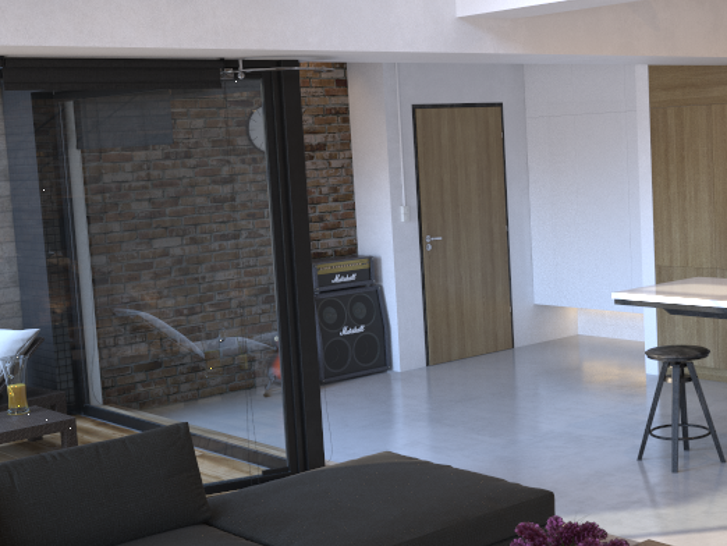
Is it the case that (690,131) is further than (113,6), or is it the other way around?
(690,131)

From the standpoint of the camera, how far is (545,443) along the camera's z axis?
731 centimetres

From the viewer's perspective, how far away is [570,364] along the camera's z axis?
32.1 feet

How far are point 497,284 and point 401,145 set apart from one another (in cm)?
157

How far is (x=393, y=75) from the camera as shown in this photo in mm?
9766

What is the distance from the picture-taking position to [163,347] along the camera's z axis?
19.6ft

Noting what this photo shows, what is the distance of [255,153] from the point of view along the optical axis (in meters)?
6.05

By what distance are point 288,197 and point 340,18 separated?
0.95 m

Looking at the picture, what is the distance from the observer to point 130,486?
4208 mm

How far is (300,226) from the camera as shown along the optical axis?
6.11m

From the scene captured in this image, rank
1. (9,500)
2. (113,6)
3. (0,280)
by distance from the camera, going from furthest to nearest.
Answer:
1. (0,280)
2. (113,6)
3. (9,500)

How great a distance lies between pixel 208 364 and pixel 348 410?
272cm

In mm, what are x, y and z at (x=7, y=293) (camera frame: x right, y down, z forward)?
(-1571, 90, 5709)

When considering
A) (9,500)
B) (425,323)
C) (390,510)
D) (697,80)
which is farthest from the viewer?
(425,323)

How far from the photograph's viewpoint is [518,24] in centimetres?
626

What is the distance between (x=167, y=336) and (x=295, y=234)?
776 millimetres

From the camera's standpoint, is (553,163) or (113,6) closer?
(113,6)

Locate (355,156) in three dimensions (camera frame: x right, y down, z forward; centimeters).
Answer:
(-6, -94, 1010)

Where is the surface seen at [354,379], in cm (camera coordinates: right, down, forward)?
(-7, 84, 976)

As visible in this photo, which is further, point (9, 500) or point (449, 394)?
point (449, 394)

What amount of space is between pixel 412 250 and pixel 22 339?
15.3 ft

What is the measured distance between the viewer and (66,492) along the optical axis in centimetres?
409

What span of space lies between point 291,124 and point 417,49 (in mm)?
715
